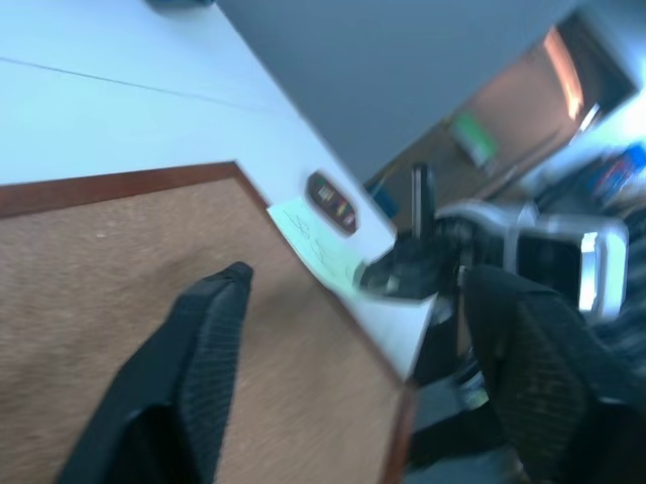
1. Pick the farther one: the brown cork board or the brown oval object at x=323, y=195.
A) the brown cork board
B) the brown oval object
B
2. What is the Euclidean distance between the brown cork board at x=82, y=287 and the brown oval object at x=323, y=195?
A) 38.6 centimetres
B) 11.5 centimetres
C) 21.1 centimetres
A
